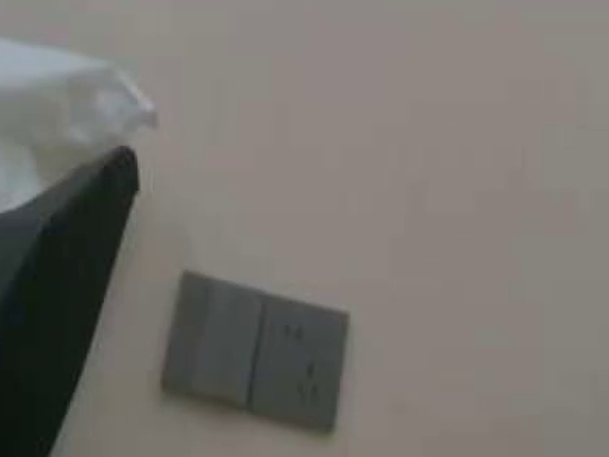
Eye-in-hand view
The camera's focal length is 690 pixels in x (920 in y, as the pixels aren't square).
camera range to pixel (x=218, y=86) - 73.4cm
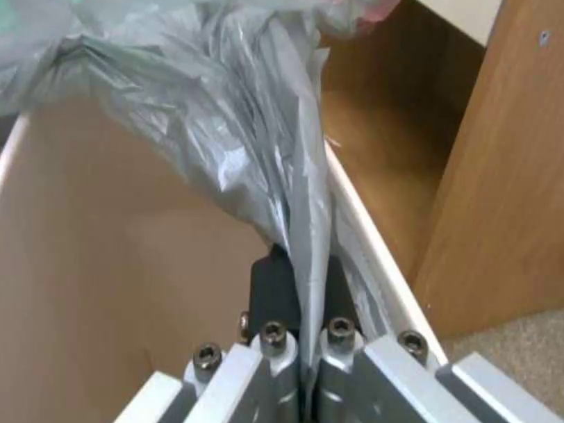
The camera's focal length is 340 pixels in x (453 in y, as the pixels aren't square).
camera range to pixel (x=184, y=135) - 13.3cm
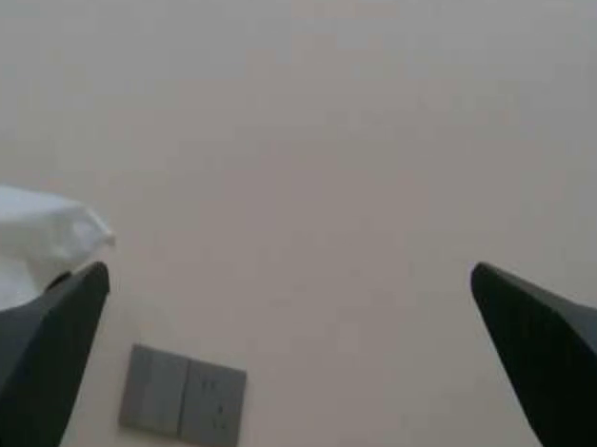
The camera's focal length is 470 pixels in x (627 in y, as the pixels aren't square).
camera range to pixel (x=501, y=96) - 85.4cm
